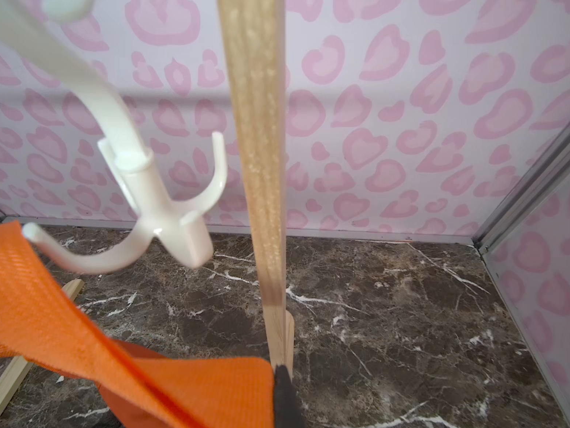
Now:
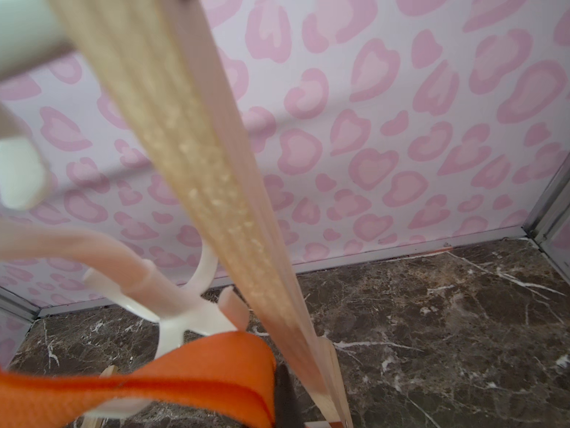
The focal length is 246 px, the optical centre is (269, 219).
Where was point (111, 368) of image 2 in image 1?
[78, 281]
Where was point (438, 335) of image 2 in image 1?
[384, 305]
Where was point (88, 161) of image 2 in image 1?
[100, 65]
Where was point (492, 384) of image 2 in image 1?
[418, 348]
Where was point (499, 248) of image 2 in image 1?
[449, 248]
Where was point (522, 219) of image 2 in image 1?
[473, 231]
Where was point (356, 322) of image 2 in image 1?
[319, 283]
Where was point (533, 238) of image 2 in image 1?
[478, 248]
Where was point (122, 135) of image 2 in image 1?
[142, 48]
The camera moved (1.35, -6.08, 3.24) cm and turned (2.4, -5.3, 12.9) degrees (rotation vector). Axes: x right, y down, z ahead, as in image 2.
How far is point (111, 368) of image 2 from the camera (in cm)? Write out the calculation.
Match in image 1: (78, 281)
Lens distortion: small, but non-square pixels can throw off triangulation
Depth ≈ 49.2 cm
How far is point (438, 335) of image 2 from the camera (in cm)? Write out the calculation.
Match in image 1: (384, 305)
Lens distortion: small, but non-square pixels can throw off triangulation
Depth ≈ 38.4 cm
